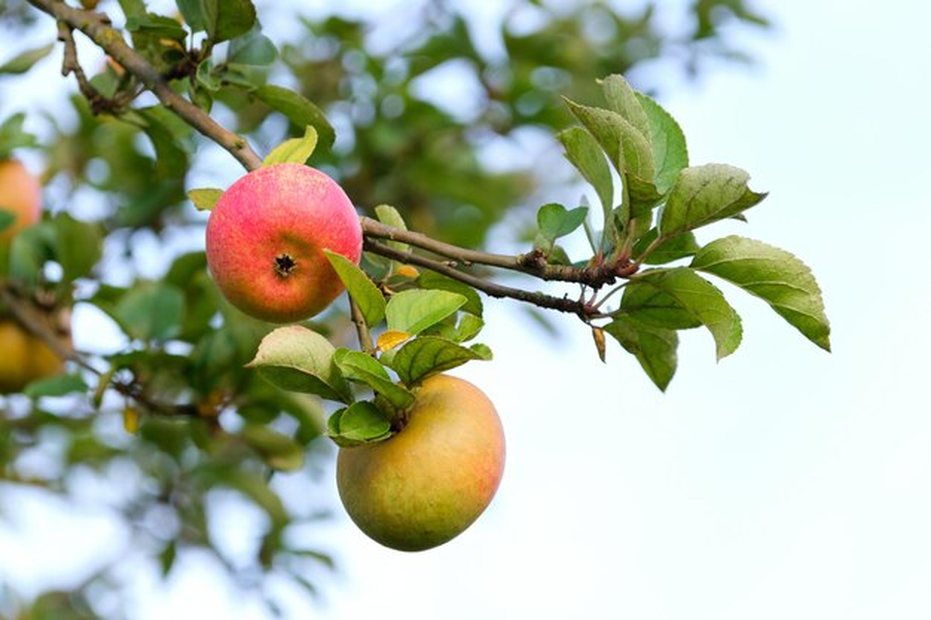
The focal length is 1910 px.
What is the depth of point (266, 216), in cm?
76.7
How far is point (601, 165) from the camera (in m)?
0.810
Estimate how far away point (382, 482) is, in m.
0.766
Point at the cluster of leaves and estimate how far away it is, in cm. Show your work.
Position in the image: (669, 234)
Edges: (568, 103), (821, 347)
Size in pixels = √((821 − 568)² + (347 − 103)²) = 351 px
True size ≈ 14.5 cm
Depth = focal length × true size ÷ size in pixels = 1910 × 14.5 ÷ 351 = 78.9 cm
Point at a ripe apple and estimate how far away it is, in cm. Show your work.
Position in the image: (426, 469)
Edges: (365, 533), (491, 403)
Size in pixels = √((491 − 365)² + (533 − 403)²) = 181 px
True size ≈ 7.3 cm
Depth = focal length × true size ÷ size in pixels = 1910 × 7.3 ÷ 181 = 77.0 cm
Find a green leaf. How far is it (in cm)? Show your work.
Position in the image: (771, 281)
Edges: (711, 243), (830, 329)
Size in pixels = √((830 − 711)² + (329 − 243)²) = 147 px
True size ≈ 6.1 cm
Depth = focal length × true size ÷ size in pixels = 1910 × 6.1 ÷ 147 = 79.3 cm
